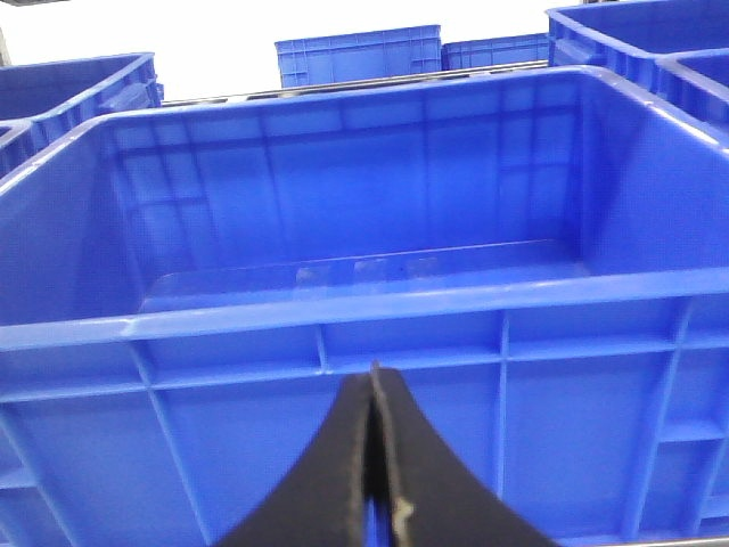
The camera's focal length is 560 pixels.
Estimate the real-world distance between the surface at (305,67) and the surface at (406,66). (in cm) Number only.
24.4
Say the depth of the blue box at (343,309). (in cm) Number only.
19.9
Tell me if the surface at (506,220) is nearer to the camera than 31 centimeters. Write 1 for yes and 0 for no.
0
Which sits in front relative to the camera, the surface at (406,66) or the surface at (271,253)?
surface at (271,253)
The surface at (305,67) further away than the surface at (646,206)? Write 1 for yes and 0 for no.
1
Find the distance between the surface at (37,66) and the camera. (in cm) Number only.
75.2
